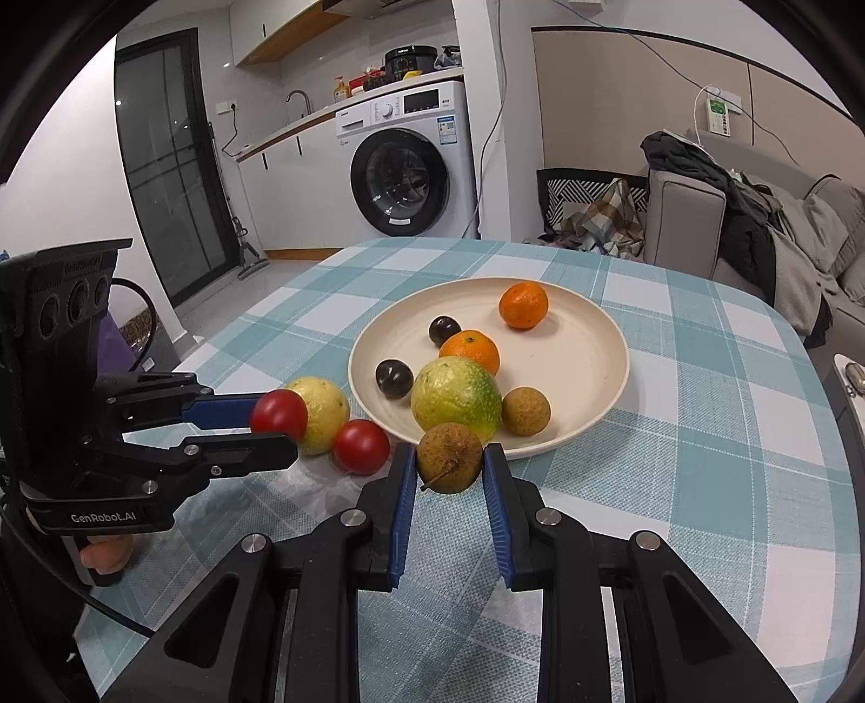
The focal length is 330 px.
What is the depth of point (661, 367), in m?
0.22
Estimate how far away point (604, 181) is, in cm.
120.7
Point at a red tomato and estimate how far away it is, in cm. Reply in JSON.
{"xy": [361, 445], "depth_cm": 17.4}
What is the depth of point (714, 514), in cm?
12.9
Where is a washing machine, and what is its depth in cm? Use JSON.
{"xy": [406, 143], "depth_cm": 101.9}
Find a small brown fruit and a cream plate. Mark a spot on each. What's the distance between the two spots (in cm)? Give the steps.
Small brown fruit: pixel (527, 413), depth ≈ 17.6 cm
Cream plate: pixel (572, 357), depth ≈ 23.7 cm
Gap in the image plane ≈ 6.1 cm
Depth gap = 23.7 - 17.6 = 6.1 cm
Distance = √(gap in the image plane² + depth gap²) = √(6.1² + 6.1²) = 8.6 cm
